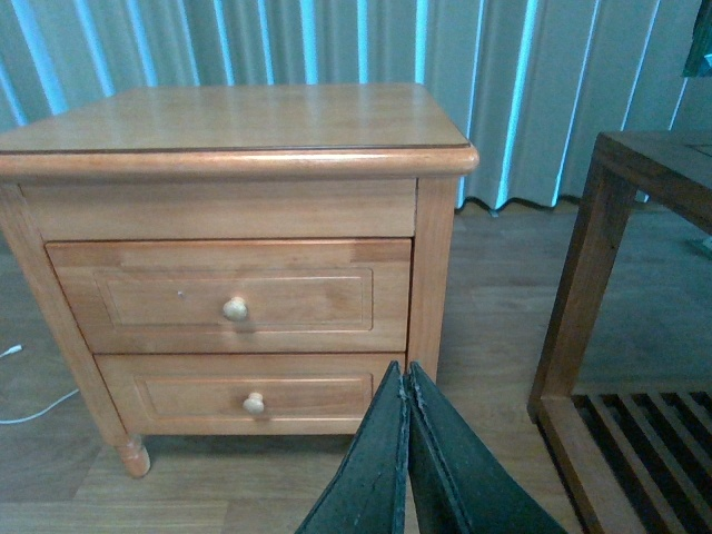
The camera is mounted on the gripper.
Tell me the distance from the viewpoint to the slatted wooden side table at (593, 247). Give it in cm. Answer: Looking through the camera, the slatted wooden side table at (593, 247) is about 56.6 centimeters away.
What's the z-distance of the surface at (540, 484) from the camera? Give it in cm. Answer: The estimated depth of the surface at (540, 484) from the camera is 64.3 centimeters.
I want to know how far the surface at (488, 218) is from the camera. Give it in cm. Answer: From the viewpoint of this photo, the surface at (488, 218) is 141.3 centimeters away.
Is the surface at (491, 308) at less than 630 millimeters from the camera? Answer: no
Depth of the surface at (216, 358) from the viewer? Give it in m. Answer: From the viewpoint of this photo, the surface at (216, 358) is 0.521 meters away.
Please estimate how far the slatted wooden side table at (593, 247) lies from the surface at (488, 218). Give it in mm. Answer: Straight-line distance, the slatted wooden side table at (593, 247) to the surface at (488, 218): 867 millimeters.
